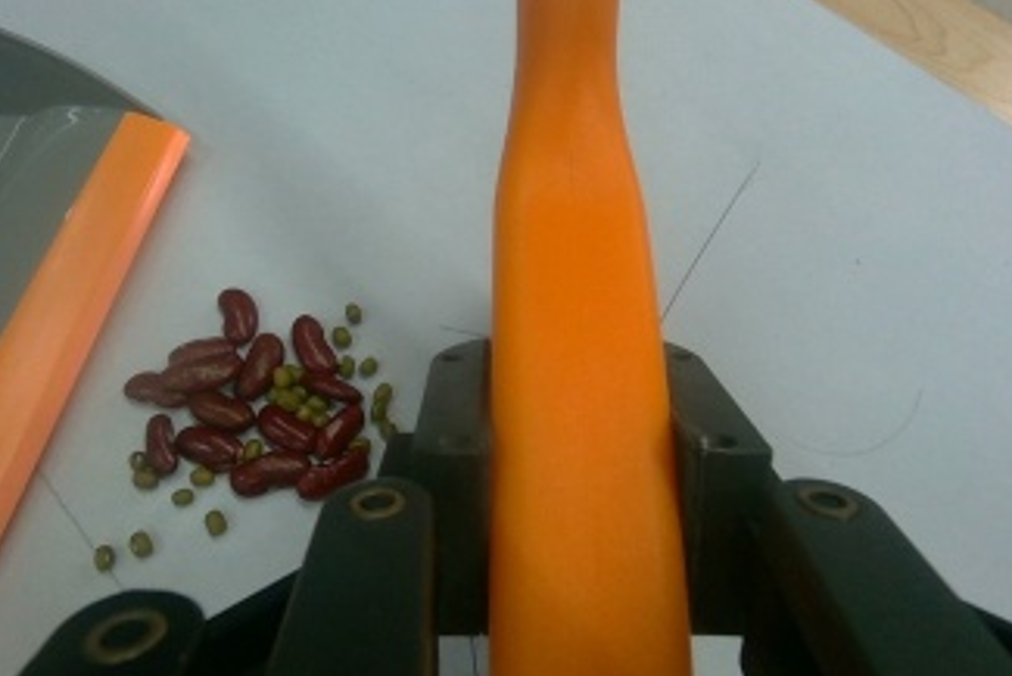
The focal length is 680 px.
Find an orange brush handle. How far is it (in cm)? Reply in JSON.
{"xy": [590, 615], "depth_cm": 7.3}
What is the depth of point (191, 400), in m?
0.156
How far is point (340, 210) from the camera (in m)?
0.190
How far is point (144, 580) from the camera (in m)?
0.141
